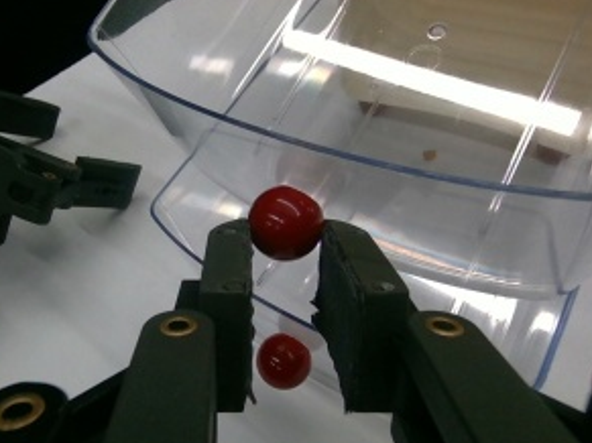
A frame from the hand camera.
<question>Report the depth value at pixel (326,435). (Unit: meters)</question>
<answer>0.153 meters</answer>
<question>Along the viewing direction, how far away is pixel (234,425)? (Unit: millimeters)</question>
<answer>157 millimeters</answer>
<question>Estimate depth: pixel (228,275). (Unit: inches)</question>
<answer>3.1 inches</answer>
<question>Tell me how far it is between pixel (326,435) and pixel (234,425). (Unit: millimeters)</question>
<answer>33 millimeters</answer>
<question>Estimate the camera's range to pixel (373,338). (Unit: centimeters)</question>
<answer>7.6 centimeters</answer>
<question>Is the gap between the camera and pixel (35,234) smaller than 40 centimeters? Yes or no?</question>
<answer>yes</answer>
